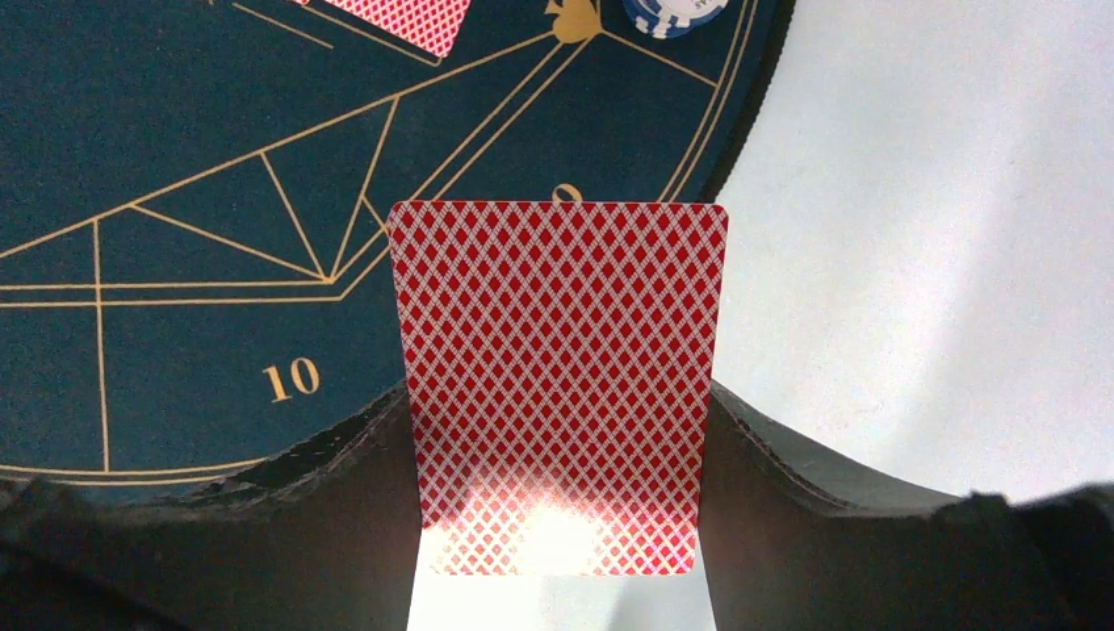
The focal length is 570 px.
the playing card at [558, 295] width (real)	61 millimeters
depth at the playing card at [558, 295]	109 millimeters
